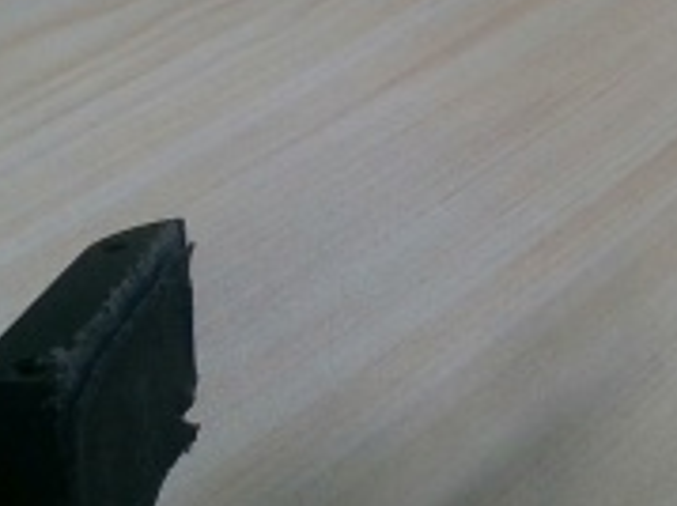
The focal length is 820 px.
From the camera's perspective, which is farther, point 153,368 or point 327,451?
point 327,451

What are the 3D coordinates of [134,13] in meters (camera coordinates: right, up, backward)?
(-0.044, 0.052, -0.177)

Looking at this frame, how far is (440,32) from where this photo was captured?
0.595 ft

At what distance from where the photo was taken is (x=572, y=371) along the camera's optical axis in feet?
0.47

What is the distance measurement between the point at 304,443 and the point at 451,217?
0.171 feet

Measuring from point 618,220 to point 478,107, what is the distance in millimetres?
37

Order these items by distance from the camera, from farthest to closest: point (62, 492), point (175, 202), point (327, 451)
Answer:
1. point (175, 202)
2. point (327, 451)
3. point (62, 492)

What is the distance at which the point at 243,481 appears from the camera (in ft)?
0.43

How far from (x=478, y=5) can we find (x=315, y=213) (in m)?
0.07

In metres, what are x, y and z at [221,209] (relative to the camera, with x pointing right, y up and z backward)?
(-0.022, 0.008, -0.155)

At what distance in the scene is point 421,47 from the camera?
7.02 inches

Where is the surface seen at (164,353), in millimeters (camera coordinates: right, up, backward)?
(-18, -11, -89)

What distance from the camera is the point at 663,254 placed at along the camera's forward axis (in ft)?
0.52

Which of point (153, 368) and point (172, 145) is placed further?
point (172, 145)

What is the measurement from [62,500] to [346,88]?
0.12 metres

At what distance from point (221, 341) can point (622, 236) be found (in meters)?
0.08

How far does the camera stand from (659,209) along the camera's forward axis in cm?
16.2

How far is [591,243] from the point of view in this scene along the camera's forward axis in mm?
157

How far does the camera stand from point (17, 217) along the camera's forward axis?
151mm

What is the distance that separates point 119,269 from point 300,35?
106 millimetres

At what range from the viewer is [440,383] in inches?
5.55

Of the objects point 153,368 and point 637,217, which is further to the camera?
point 637,217

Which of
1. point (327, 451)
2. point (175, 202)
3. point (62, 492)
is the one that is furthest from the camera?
point (175, 202)
